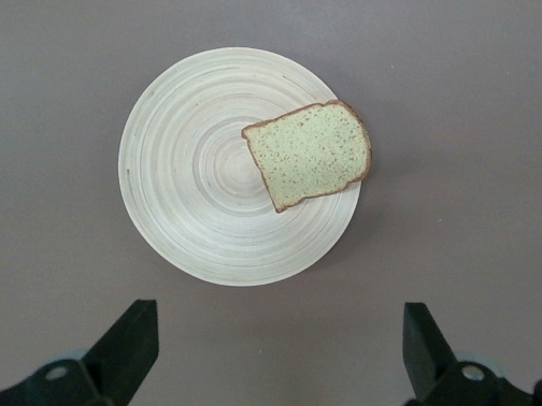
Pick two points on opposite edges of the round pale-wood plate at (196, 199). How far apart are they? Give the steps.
True span ≈ 29.8 cm
Edges: (203, 52), (266, 283)
Apparent span = √((266 - 203)² + (283 - 52)²) = 239 px
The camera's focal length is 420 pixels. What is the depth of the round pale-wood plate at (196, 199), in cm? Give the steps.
Depth = focal length · true span / apparent span = 420 · 29.8 / 239 = 52.4 cm
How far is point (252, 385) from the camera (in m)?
0.602
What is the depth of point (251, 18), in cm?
51.8
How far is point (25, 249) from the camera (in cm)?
57.1
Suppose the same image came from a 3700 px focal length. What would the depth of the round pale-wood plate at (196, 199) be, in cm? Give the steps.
Depth = focal length · true span / apparent span = 3700 · 29.8 / 239 = 461.3 cm
